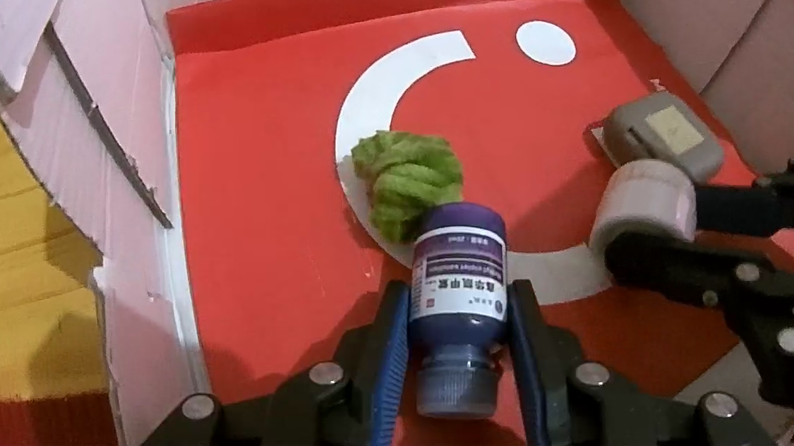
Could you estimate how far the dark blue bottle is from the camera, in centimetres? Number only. 10
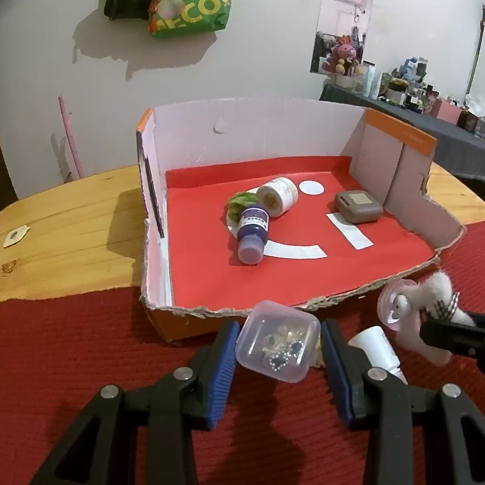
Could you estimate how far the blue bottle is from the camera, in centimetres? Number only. 21
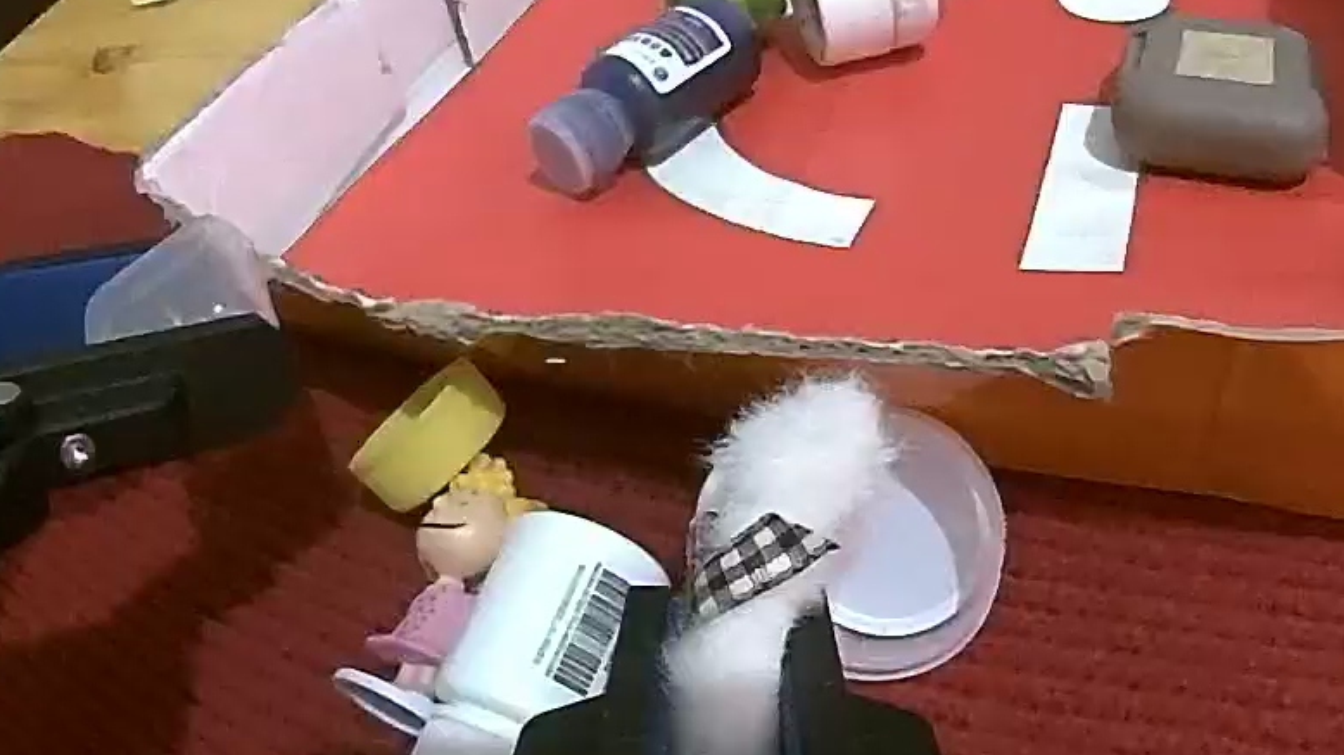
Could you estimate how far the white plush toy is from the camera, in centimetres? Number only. 12
